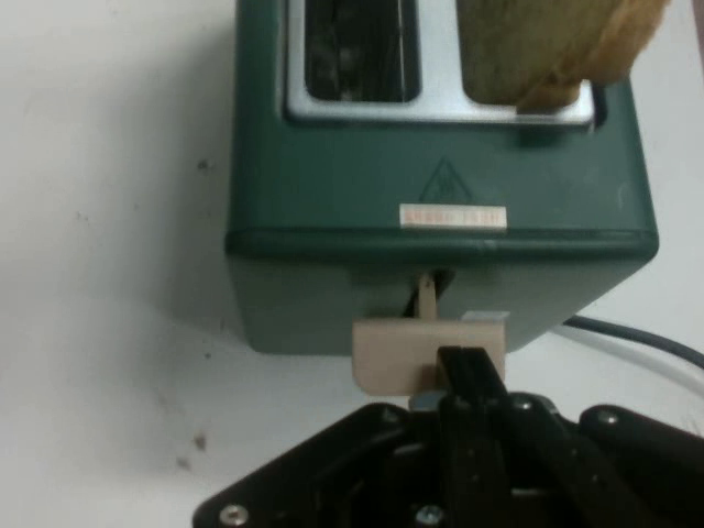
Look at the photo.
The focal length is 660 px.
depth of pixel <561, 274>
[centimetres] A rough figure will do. 20 centimetres
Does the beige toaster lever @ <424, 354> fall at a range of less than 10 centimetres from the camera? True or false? false
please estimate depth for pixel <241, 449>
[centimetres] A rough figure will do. 30 centimetres
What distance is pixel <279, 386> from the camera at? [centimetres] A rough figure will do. 31 centimetres
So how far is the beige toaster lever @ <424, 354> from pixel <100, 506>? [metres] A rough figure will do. 0.18 metres
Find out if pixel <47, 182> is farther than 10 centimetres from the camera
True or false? true
